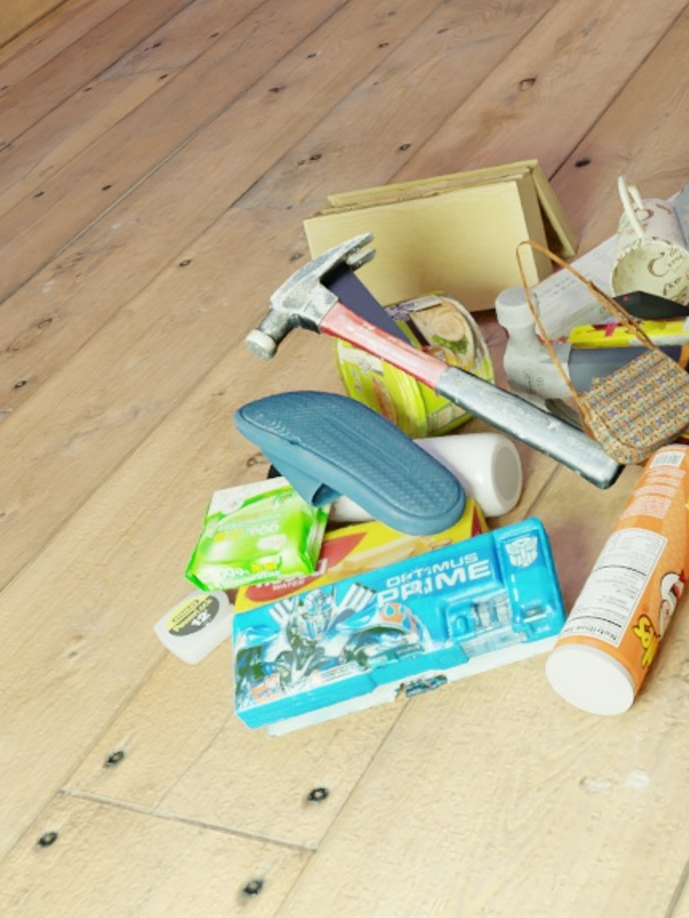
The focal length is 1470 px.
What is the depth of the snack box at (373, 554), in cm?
115.8
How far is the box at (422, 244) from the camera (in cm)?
151.7
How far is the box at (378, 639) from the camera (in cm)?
106.2
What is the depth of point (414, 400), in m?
1.258
